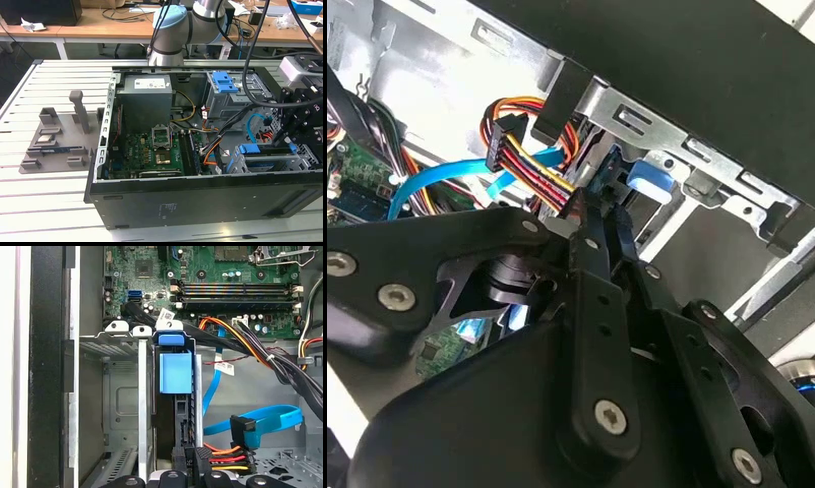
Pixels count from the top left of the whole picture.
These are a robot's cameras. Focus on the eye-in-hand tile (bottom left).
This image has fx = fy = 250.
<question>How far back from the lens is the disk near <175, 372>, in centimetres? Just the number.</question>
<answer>16.1</answer>
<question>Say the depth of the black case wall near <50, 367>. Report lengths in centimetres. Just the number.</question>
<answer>14.7</answer>
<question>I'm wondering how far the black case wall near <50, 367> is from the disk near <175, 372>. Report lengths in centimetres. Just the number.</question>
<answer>7.5</answer>
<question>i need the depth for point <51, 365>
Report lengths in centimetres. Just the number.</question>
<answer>14.7</answer>
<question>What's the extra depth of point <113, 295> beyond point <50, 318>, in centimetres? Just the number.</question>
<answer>15.9</answer>
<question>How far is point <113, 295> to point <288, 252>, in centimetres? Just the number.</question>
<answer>22.4</answer>
